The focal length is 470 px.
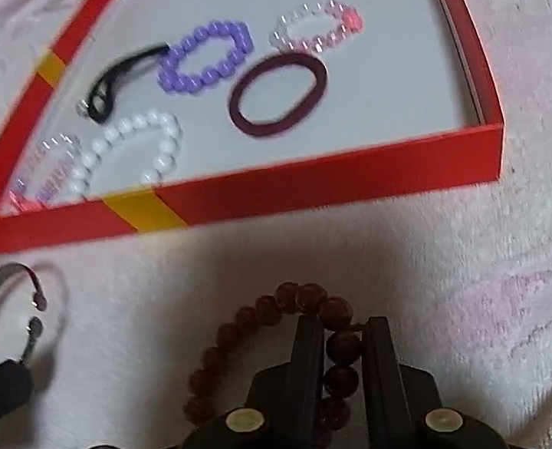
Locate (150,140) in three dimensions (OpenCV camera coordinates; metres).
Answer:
(-0.065, -0.042, 0.234)

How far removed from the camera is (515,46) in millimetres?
194

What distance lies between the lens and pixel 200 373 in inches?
6.03

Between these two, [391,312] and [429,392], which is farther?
[391,312]

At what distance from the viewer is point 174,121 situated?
8.97 inches

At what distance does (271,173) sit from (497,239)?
0.08 m

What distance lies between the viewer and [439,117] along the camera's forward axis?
180mm

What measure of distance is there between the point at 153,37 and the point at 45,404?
0.783ft

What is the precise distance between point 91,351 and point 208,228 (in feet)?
0.23

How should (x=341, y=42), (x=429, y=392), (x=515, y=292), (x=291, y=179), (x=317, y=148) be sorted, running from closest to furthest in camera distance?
(x=429, y=392) → (x=515, y=292) → (x=291, y=179) → (x=317, y=148) → (x=341, y=42)

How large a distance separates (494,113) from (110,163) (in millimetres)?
186

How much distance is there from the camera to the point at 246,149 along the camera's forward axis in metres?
0.21

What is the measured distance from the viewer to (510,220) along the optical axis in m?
0.15

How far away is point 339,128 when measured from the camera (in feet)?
0.64

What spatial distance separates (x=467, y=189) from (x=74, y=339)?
0.558 ft

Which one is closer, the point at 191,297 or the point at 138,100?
the point at 191,297

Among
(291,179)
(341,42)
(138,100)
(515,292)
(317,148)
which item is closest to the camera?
(515,292)

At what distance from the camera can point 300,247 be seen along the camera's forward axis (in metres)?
0.17

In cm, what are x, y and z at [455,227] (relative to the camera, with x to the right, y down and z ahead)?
(6.2, 0.1, 15.5)

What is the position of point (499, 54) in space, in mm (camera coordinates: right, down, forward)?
(104, -81, 194)

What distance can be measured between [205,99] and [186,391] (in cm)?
14.5

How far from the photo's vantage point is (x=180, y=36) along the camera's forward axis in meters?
0.28

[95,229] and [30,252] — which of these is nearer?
[95,229]
